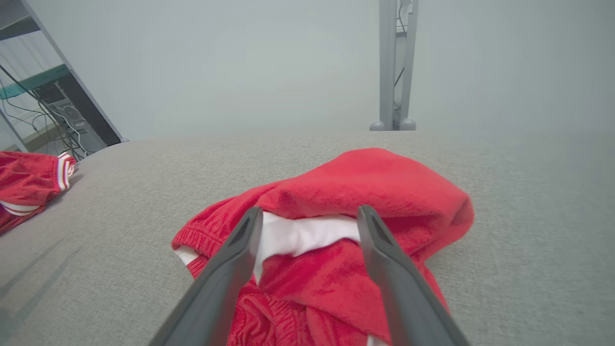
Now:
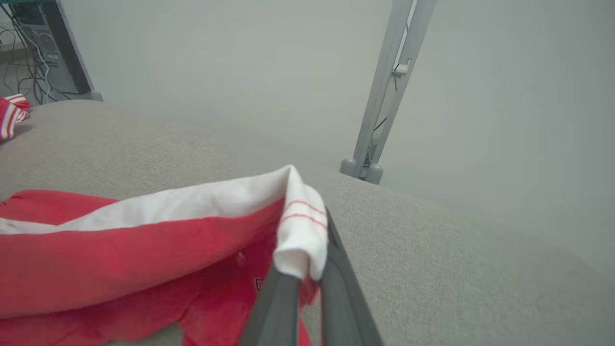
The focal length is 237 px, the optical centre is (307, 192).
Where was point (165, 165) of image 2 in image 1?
[208, 169]
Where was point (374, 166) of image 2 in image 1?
[404, 122]
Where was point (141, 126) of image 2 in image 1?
[175, 147]
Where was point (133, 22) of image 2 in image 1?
[138, 64]
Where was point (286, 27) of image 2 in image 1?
[278, 13]
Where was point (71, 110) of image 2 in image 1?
[110, 153]
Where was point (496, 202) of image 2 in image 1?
[550, 119]
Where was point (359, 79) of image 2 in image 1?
[364, 38]
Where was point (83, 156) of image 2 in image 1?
[134, 183]
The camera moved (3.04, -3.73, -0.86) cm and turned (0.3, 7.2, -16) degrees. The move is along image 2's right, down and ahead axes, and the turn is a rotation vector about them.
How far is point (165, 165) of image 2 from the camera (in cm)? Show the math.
Same point in image 1: (208, 169)
Lens distortion: small
With the camera's turn undone = (208, 169) rotated by (-0.3, -7.2, 16) degrees = (182, 137)
Parallax in y = 137 - 165 = -28 px
Pixels from centre = 137 - 192 = -55 px
Depth = (focal length * move down - pixels from centre * move ahead) / parallax = (237 * (-3.73) - (-55) * (-0.86)) / (-28) = (-884.01 - 47.3) / (-28) = -931.31 / (-28) = 33.3 cm
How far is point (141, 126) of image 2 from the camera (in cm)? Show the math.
Same point in image 1: (175, 147)
Lens distortion: small
With the camera's turn undone = (175, 147) rotated by (-0.3, -7.2, 16) degrees = (153, 103)
Parallax in y = 103 - 126 = -23 px
Pixels from centre = 103 - 192 = -89 px
Depth = (focal length * move down - pixels from centre * move ahead) / parallax = (237 * (-3.73) - (-89) * (-0.86)) / (-23) = (-884.01 - 76.54) / (-23) = -960.55 / (-23) = 41.8 cm
